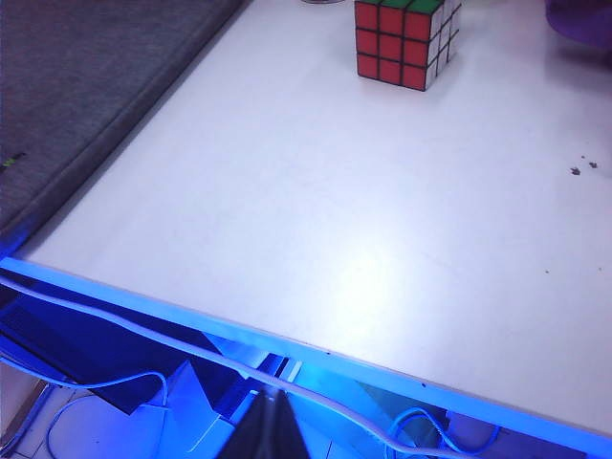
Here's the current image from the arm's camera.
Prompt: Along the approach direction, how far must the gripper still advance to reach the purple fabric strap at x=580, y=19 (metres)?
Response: Approx. 0.25 m.

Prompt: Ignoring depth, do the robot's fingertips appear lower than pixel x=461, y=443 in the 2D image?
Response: No.

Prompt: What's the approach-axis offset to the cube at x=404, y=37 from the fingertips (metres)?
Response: Approx. 0.26 m.

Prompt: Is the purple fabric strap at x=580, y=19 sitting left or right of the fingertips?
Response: Right.

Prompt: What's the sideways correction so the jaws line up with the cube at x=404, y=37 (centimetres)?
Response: Right 7 cm.

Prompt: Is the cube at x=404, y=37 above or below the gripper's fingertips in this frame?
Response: Above.

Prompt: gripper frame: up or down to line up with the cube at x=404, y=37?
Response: Up.

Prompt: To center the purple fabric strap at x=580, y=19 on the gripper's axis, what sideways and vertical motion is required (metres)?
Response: Right 0.18 m; up 0.05 m.

